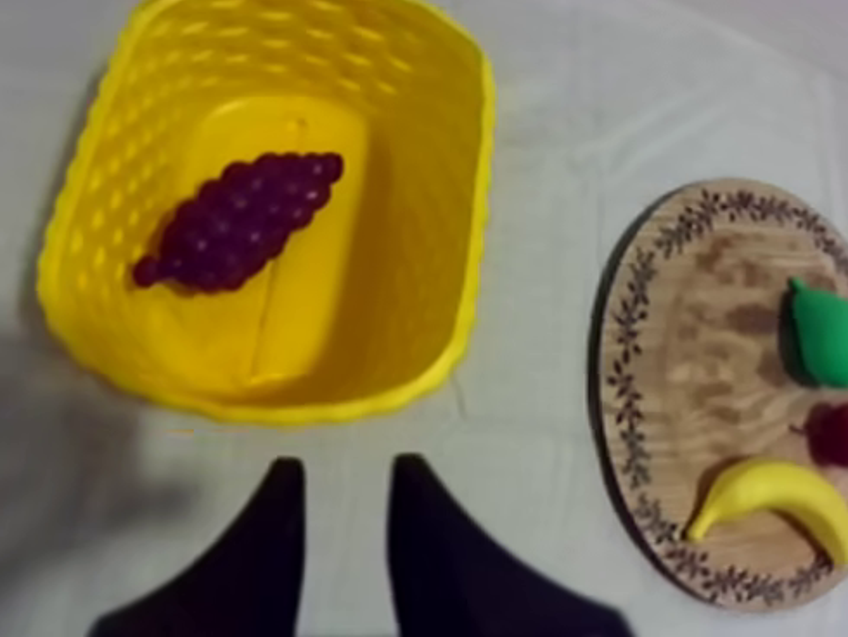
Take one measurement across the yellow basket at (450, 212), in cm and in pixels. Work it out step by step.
True size ≈ 19.7 cm
Edge pixels: (64, 182), (483, 220)
Size in the image = √((483 − 64)² + (220 − 182)²) = 421 px
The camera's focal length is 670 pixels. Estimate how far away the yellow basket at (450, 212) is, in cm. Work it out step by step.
Distance = focal length × true size / size in the image = 670 × 19.7 / 421 = 31.4 cm
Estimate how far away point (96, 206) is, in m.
0.31
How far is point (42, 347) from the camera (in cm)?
38.2
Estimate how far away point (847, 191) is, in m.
0.47
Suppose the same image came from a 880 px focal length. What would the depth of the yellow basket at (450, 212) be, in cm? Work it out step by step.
Distance = focal length × true size / size in the image = 880 × 19.7 / 421 = 41.2 cm
